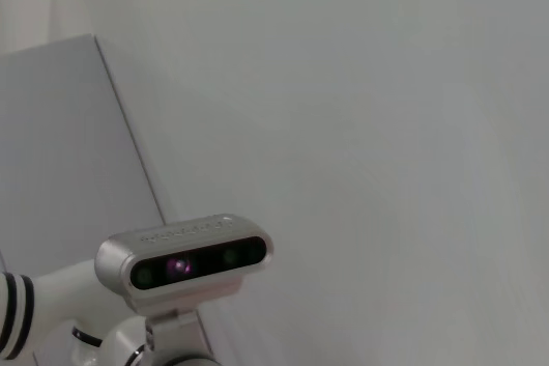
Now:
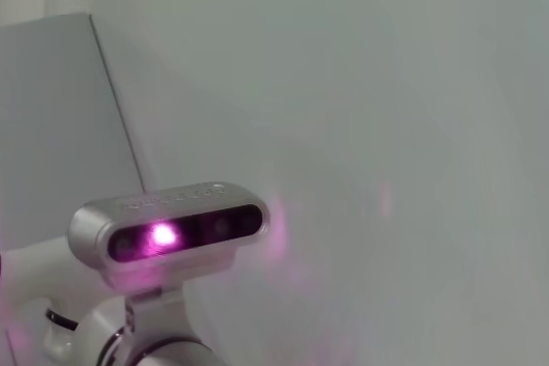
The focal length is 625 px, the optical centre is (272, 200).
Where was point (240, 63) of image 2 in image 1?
[242, 81]
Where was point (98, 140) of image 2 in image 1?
[109, 158]
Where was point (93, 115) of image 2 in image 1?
[103, 134]
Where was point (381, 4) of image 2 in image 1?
[371, 23]
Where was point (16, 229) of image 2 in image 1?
[35, 249]
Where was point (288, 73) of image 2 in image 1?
[287, 88]
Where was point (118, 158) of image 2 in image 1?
[129, 174]
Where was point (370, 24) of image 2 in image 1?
[361, 41]
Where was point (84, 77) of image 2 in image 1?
[92, 98]
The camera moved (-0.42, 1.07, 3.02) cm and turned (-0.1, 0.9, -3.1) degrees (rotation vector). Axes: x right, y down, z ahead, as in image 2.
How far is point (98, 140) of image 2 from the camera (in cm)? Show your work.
Match in image 1: (109, 158)
Lens distortion: small
With the camera's turn undone = (109, 158) rotated by (0.1, -0.9, 3.1) degrees = (101, 148)
Disparity in y = 148 - 140 = 8 px, too small to triangulate
Estimated depth ≈ 104.7 cm
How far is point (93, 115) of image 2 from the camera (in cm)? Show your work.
Match in image 1: (103, 134)
Lens distortion: small
With the camera's turn undone = (103, 134) rotated by (0.1, -0.9, 3.1) degrees = (96, 123)
Disparity in y = 123 - 115 = 8 px, too small to triangulate
Estimated depth ≈ 105.4 cm
